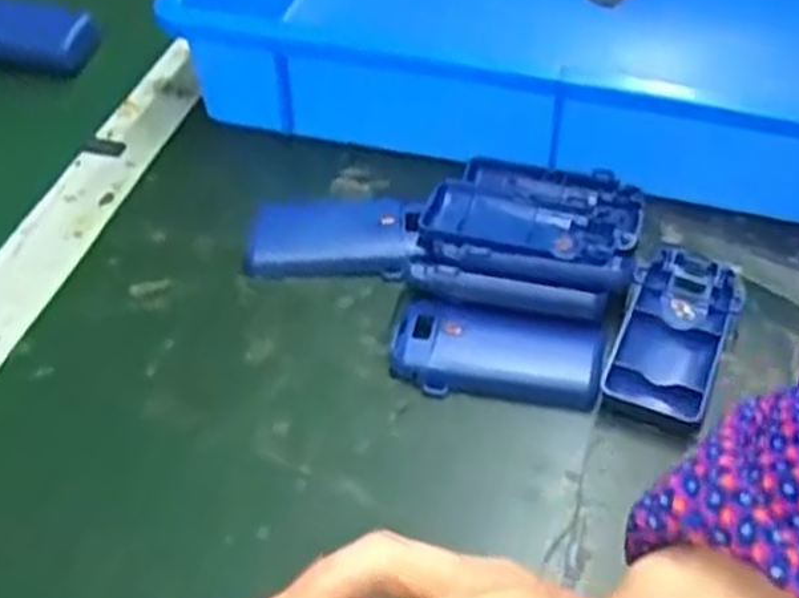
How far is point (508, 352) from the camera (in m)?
0.432
